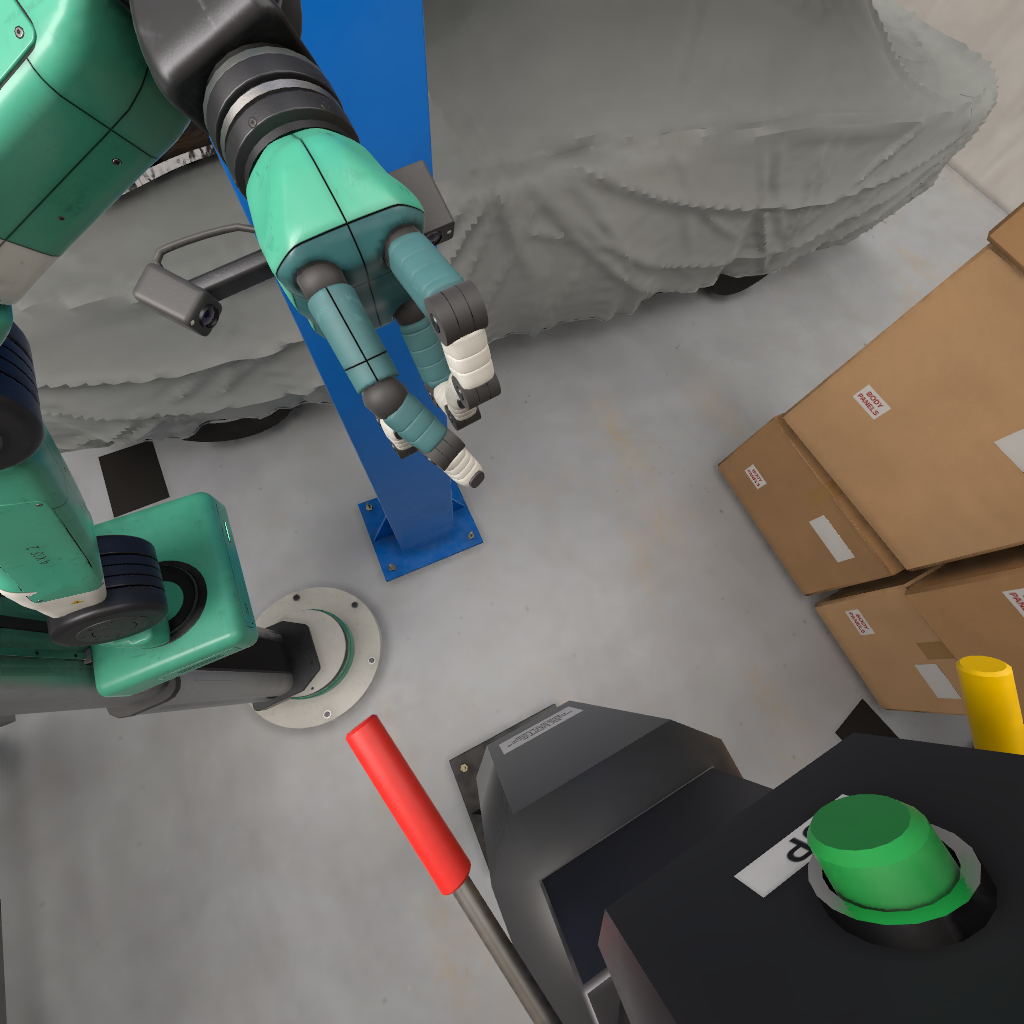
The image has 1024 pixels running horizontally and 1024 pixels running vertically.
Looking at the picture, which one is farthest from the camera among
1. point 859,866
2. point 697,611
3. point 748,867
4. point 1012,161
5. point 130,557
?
point 1012,161

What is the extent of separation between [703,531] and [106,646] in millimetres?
1953

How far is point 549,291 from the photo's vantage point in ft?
5.485

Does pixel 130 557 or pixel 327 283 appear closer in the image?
pixel 327 283

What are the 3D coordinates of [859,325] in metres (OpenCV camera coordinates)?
(2.129, -1.143, 2.543)

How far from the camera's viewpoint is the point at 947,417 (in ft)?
3.885

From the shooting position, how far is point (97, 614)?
1.665 feet

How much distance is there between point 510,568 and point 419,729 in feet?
2.220

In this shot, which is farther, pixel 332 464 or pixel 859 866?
pixel 332 464

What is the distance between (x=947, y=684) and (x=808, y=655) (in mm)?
402

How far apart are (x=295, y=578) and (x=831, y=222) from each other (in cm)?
301.2

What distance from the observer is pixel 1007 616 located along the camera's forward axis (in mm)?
1174

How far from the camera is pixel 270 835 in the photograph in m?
1.318

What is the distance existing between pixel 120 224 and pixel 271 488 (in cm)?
92.4

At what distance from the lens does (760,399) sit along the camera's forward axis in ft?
7.318

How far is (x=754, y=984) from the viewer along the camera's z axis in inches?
3.27

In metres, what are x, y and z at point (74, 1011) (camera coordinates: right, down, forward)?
(-1.193, 1.362, 1.132)

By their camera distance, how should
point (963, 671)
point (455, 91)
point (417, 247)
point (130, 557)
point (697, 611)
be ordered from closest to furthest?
point (417, 247) → point (963, 671) → point (130, 557) → point (455, 91) → point (697, 611)

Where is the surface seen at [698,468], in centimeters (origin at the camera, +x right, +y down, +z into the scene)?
(90.8, -21.2, 202.0)

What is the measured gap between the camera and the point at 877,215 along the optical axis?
86.21 inches

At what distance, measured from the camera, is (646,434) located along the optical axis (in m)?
2.062

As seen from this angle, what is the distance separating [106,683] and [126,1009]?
4.327 feet

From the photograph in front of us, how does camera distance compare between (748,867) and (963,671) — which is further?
(963,671)
